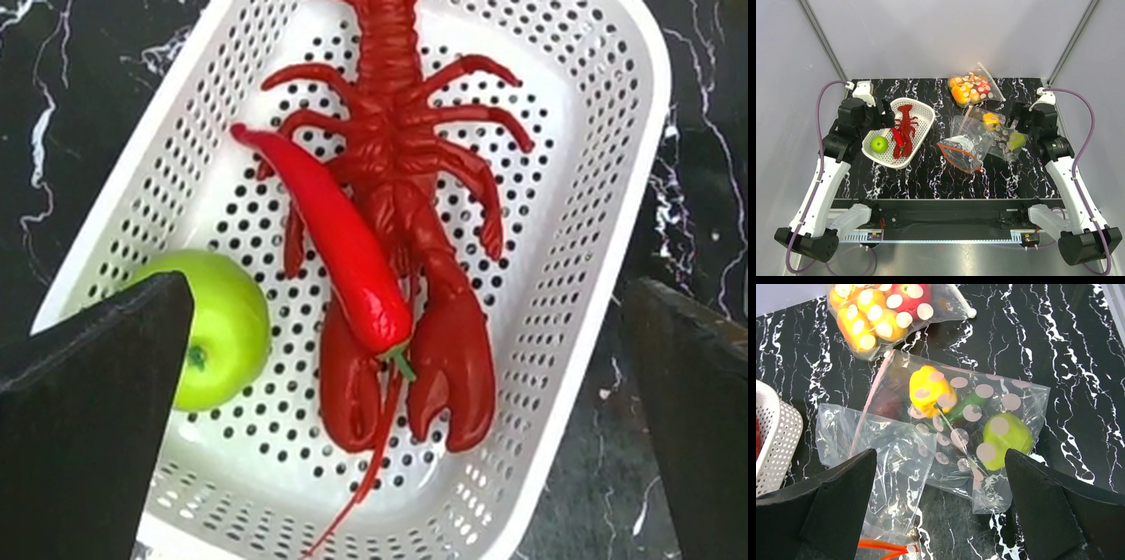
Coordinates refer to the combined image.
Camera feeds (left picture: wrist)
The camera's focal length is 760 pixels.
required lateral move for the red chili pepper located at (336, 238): Left
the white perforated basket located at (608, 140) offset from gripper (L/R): Right 11.1 centimetres
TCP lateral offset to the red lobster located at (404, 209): Left 0.6 centimetres
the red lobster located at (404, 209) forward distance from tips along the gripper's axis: 18.0 centimetres
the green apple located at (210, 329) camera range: 35.4 centimetres
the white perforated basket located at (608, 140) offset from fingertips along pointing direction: 22.5 centimetres
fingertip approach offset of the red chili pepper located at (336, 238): 15.3 centimetres
